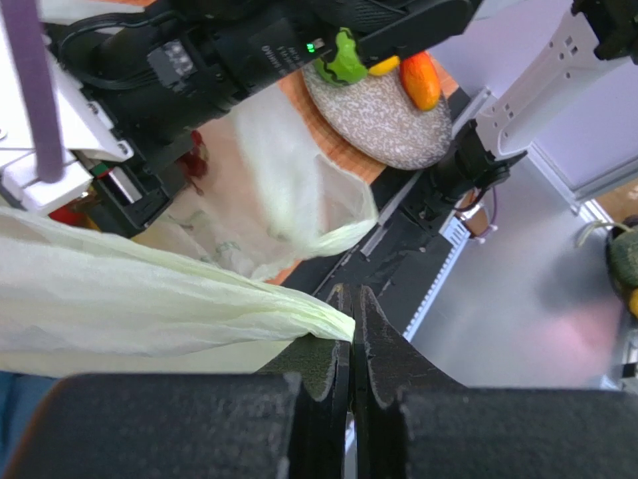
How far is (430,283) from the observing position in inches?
22.76

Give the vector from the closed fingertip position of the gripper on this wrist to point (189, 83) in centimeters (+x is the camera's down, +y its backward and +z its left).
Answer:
(-9.5, -6.5, 7.4)

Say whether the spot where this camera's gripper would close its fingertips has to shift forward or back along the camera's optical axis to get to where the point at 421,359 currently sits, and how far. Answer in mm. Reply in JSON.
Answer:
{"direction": "back", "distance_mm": 61}

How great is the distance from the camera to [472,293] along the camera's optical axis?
1.995 ft

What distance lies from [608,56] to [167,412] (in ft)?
1.42

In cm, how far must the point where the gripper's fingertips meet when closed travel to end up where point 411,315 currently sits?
41.8

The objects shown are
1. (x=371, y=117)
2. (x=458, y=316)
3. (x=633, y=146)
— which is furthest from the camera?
(x=633, y=146)

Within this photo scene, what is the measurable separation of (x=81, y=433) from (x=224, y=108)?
21.2 cm

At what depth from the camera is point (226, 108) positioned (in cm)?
22.6

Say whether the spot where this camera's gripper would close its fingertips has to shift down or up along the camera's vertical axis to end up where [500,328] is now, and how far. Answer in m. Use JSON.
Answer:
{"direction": "down", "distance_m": 0.110}

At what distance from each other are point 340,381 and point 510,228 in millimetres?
700

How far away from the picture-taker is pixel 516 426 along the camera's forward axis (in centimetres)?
3.1

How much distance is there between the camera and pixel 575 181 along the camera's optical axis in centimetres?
83.2

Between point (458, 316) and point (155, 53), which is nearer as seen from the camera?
point (155, 53)

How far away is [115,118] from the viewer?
0.22 metres

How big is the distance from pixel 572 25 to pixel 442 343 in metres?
0.38

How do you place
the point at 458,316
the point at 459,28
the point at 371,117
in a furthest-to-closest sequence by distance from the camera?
the point at 371,117 → the point at 458,316 → the point at 459,28

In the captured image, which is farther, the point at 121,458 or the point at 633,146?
the point at 633,146

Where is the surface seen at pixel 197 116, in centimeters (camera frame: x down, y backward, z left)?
(-6.2, -22.5, 6.2)

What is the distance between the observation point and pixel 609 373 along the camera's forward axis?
68.1 cm

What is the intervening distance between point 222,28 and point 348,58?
1.343 ft

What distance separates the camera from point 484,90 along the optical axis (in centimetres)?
83.2

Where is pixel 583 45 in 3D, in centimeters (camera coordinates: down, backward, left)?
(-17.2, -36.1, -23.4)

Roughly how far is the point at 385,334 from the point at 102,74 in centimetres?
19.6

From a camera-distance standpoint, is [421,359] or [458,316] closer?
[421,359]

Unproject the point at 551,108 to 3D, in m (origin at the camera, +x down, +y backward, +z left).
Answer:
(-0.138, -0.435, -0.245)

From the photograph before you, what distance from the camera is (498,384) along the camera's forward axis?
56.6 centimetres
